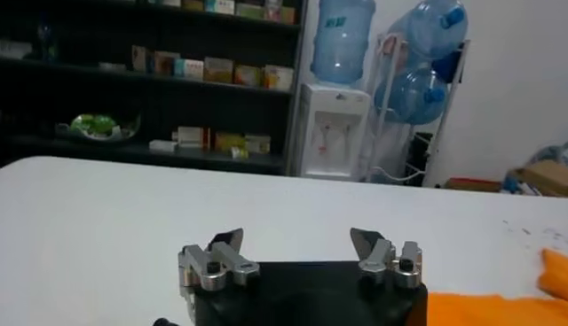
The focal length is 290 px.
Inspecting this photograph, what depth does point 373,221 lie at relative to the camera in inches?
17.96

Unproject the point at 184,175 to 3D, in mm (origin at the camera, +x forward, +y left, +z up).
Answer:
(528, 186, -19)

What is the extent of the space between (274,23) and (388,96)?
663mm

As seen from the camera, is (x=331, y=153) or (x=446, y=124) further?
(x=446, y=124)

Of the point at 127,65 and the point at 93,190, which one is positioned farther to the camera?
the point at 127,65

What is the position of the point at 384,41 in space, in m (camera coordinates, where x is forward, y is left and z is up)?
(1.452, -0.491, 0.623)

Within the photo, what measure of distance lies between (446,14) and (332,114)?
0.64 metres

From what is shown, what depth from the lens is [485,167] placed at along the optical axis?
2.06 m

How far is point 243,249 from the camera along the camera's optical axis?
35.6cm

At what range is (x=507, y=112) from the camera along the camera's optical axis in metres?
1.93

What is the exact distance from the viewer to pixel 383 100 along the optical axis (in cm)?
148.0

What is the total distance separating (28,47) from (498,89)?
265.3cm

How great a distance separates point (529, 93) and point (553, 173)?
0.54 m

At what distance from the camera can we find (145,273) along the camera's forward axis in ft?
0.99

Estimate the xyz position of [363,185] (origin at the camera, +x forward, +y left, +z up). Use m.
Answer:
(0.579, -0.152, -0.040)

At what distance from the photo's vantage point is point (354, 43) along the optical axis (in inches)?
54.37

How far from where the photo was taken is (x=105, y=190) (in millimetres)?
445

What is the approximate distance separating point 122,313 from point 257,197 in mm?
258

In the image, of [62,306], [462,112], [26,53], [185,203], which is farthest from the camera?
[462,112]

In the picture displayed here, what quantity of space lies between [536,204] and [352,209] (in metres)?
0.42

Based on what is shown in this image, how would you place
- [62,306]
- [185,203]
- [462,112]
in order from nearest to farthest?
[62,306] < [185,203] < [462,112]

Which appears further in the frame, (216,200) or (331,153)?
(331,153)

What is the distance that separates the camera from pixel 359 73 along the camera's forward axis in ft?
4.82
